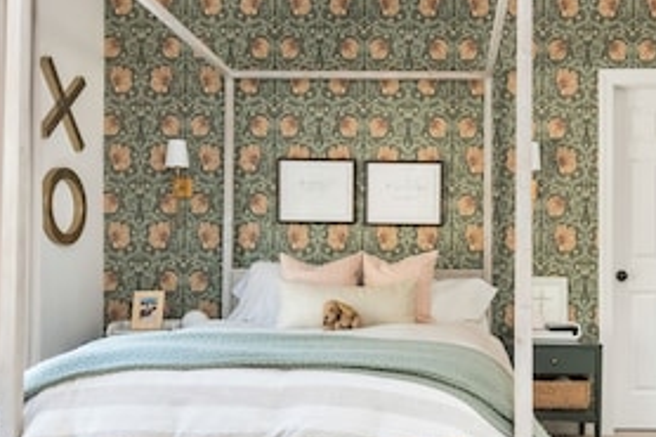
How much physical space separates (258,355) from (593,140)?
8.37 feet

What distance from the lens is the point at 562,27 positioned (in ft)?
13.8

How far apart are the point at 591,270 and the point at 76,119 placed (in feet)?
9.53

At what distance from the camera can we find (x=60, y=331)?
4.12 metres

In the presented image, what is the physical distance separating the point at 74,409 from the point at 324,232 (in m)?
2.17

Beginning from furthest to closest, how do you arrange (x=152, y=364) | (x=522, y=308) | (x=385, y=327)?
(x=385, y=327)
(x=152, y=364)
(x=522, y=308)

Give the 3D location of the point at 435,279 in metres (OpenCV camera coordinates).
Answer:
(0.59, 0.33, 4.03)

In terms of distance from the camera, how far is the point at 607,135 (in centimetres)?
411

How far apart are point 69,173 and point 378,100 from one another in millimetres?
1677

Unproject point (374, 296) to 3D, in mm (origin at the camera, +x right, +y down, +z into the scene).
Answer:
(230, 369, 3564)

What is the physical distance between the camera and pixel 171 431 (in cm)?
228

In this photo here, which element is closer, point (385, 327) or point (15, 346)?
point (15, 346)

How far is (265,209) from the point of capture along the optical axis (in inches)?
174

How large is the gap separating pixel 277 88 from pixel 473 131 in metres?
1.13

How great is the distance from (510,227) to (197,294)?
182 cm

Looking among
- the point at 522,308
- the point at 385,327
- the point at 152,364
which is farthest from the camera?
the point at 385,327

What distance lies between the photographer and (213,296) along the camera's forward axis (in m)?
4.47

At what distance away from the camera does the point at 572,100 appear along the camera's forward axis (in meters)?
4.18

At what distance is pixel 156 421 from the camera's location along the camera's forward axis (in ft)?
7.55

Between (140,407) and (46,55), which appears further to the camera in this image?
(46,55)

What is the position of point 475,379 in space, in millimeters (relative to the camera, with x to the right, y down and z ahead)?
(485, 524, 2405)

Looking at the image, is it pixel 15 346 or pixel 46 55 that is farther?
pixel 46 55

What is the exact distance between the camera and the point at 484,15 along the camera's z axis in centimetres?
427
